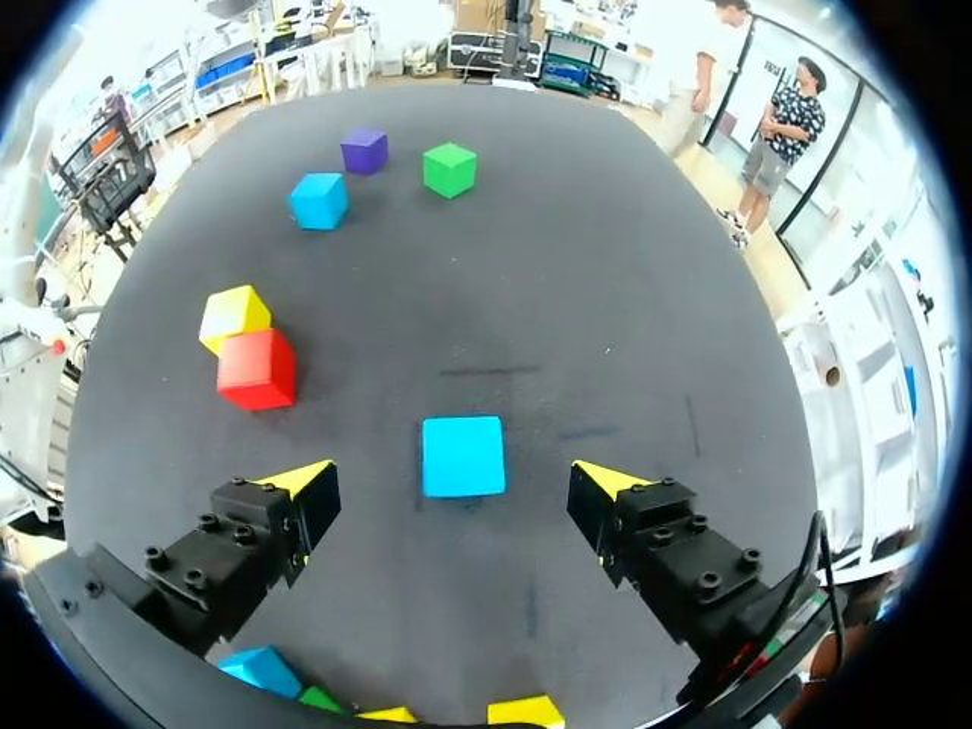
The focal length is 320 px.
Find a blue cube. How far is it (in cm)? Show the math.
Location: (463, 453)
Edges: (421, 457), (504, 457)
Size in pixels = 504 - 421 = 83 px
True size ≈ 3.1 cm
Depth = focal length * true size / size in pixels = 320 * 3.1 / 83 = 12.0 cm
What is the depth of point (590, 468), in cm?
9.3
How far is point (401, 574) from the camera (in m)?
0.116
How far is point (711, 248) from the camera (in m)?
0.240
